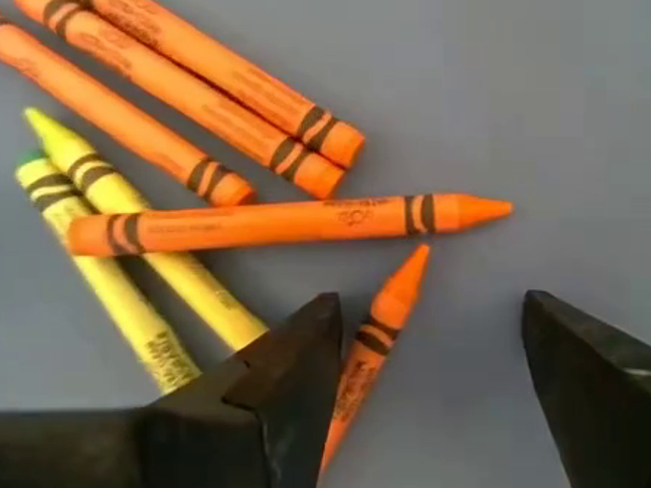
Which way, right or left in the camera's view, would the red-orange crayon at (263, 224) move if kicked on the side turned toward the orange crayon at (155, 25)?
right
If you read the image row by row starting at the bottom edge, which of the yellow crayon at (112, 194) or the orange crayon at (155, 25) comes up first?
the yellow crayon
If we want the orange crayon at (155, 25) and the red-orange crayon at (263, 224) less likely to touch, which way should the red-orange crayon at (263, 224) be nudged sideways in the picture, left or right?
right
